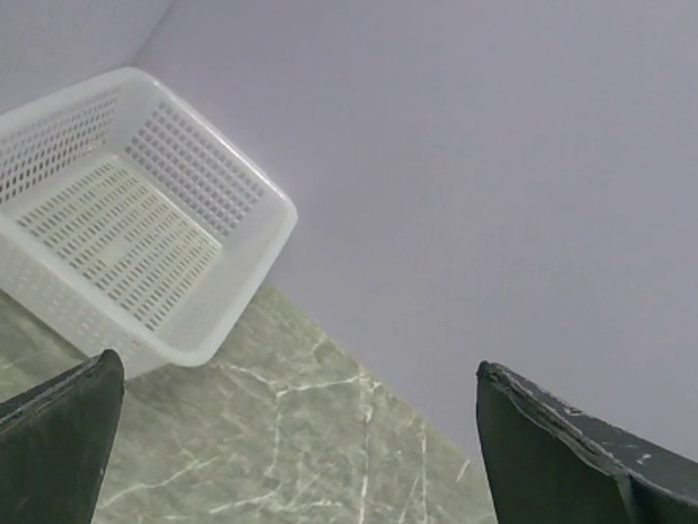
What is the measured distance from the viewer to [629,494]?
7.6cm

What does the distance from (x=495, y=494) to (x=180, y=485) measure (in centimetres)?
46.2

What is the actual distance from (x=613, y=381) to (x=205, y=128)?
599 millimetres

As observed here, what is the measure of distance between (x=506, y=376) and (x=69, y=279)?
406 millimetres

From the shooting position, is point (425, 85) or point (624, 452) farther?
point (425, 85)

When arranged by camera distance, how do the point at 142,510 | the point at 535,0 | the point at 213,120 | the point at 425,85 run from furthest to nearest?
the point at 213,120
the point at 425,85
the point at 535,0
the point at 142,510

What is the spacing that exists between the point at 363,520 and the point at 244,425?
6.76 inches

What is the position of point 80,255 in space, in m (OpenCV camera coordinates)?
(-0.272, -0.006, 0.611)

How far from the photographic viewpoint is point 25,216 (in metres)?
0.591

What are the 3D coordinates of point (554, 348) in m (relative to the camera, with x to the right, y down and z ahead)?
(0.258, 0.110, 0.783)

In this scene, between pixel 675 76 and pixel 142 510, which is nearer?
pixel 142 510

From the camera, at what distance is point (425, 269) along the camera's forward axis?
2.533 ft

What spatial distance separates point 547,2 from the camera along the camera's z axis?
0.625m

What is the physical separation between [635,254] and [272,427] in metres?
0.452

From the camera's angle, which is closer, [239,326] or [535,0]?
[535,0]

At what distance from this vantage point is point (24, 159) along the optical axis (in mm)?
567

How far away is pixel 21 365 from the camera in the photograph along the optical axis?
1.633ft

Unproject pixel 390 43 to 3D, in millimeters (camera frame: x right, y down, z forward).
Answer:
(43, -231, 669)

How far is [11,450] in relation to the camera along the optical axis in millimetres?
93

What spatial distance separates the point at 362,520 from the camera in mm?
658

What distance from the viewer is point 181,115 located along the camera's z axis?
73.7cm

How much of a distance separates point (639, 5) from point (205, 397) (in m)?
0.571

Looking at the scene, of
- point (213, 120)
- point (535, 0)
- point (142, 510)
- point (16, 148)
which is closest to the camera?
point (142, 510)
